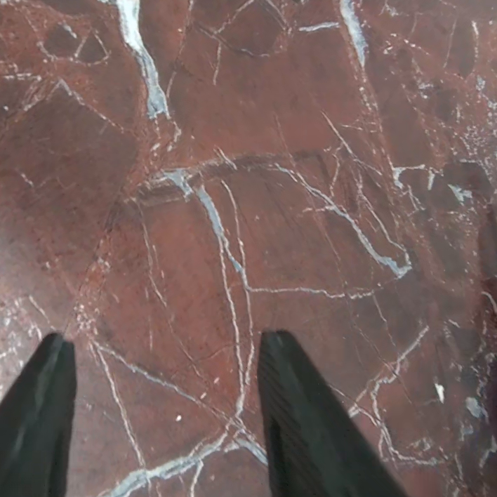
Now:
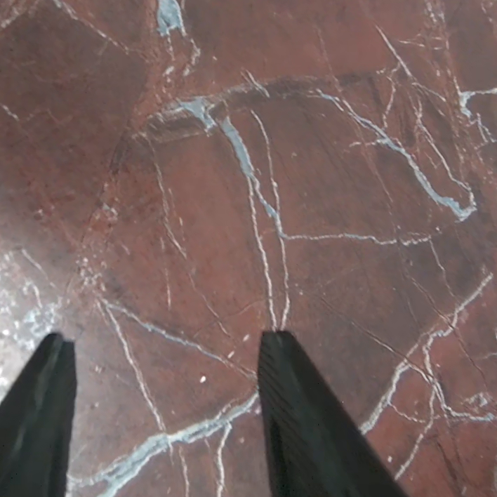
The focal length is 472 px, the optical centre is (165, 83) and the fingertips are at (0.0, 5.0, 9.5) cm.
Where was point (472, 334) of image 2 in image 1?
[413, 381]
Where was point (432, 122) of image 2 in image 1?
[370, 192]
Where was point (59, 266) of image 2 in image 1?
[59, 311]
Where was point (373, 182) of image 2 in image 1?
[323, 242]
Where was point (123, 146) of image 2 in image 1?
[117, 208]
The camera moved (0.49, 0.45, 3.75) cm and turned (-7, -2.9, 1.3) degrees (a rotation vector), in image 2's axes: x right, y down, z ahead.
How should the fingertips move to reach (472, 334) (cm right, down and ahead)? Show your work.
Match in image 1: (413, 381)
Lens distortion: small
Without the rotation = (413, 381) rotated by (7, 2.9, -1.3) degrees = (433, 307)
Disparity in x = 433 - 472 = -39 px
Pixels from centre = 433 - 165 = 268 px
Depth = (focal length * move right - pixels from centre * move ahead) / disparity = (472 * 0.49 - 268 * 3.75) / (-39) = (231.28 - 1005) / (-39) = -773.72 / (-39) = 19.8 cm
Right of the camera ≈ 12.9 cm
Down from the camera ≈ 9.8 cm
Offset = (right, down, depth) - fingertips = (12.9, 9.8, 19.8) - (0.0, 5.0, 9.5) = (12.9, 4.8, 10.3) cm
Is that point where the fingertips would close? no
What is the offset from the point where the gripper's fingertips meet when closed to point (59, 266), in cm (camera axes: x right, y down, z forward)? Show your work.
Match in image 1: (59, 311)
Lens distortion: small
Without the rotation = (59, 311) rotated by (7, 2.9, -1.3) degrees = (93, 244)
Disparity in x = 93 - 59 = 34 px
Pixels from centre = 93 - 165 = -72 px
Depth = (focal length * move right - pixels from centre * move ahead) / disparity = (472 * 0.49 - (-72) * 3.75) / 34 = (231.28 - (-270)) / 34 = 501.28 / 34 = 14.7 cm
Right of the camera ≈ -3.3 cm
Down from the camera ≈ 5.3 cm
Offset = (right, down, depth) - fingertips = (-3.3, 5.3, 14.7) - (0.0, 5.0, 9.5) = (-3.3, 0.3, 5.2) cm
Is that point where the fingertips would close? no
